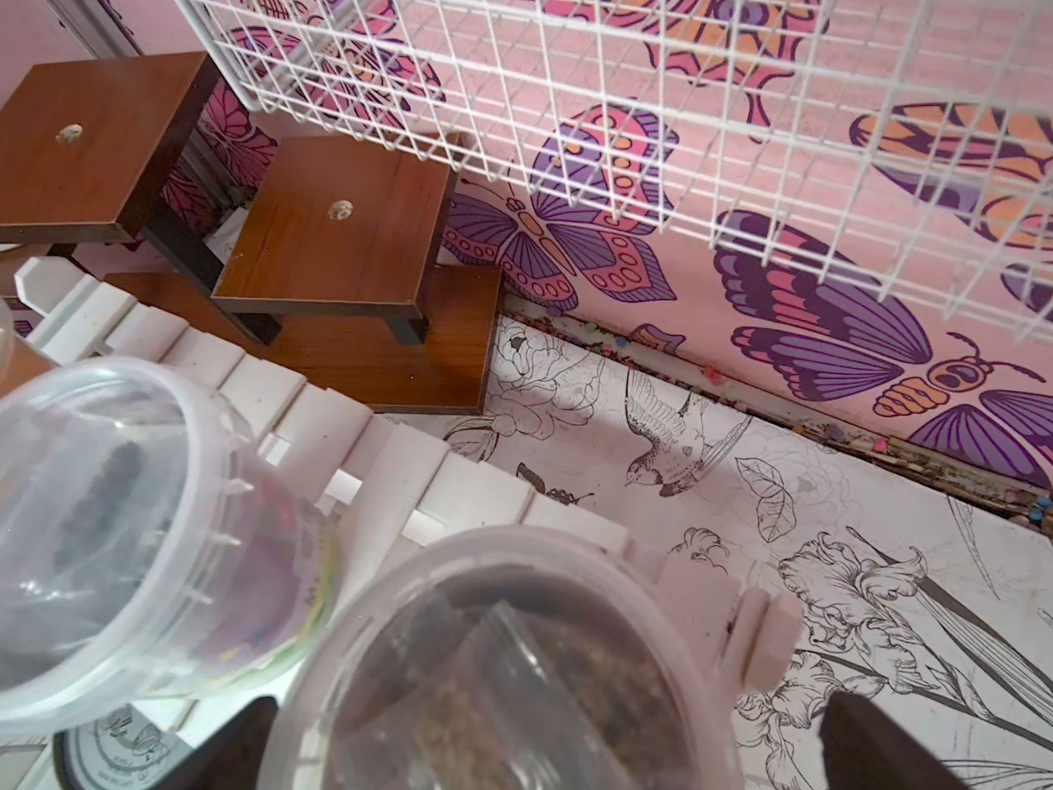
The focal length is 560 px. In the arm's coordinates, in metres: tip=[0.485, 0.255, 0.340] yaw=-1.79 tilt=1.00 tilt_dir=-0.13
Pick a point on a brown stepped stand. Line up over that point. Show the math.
Brown stepped stand: pixel (335, 299)
Spot straight below the gripper: (559, 731)
Offset right in the picture ~ -0.171 m
Offset up in the picture ~ 0.240 m
Picture right, in the arm's axes = (cos(yaw), sin(yaw)) = (cos(-1.79), sin(-1.79)) = (-0.217, -0.976)
Picture up, in the arm's axes = (-sin(yaw), cos(yaw)) = (0.976, -0.217)
Move = offset right * picture right + offset up * picture up = -0.171 * (-0.217, -0.976) + 0.240 * (0.976, -0.217) = (0.271, 0.115) m
Goal = tip + move = (0.485, 0.255) + (0.271, 0.115) = (0.756, 0.370) m
Distance to move = sqrt(0.271**2 + 0.115**2) = 0.294 m
Already lined up (within 0.02 m)? 0.294 >= 0.02, so no
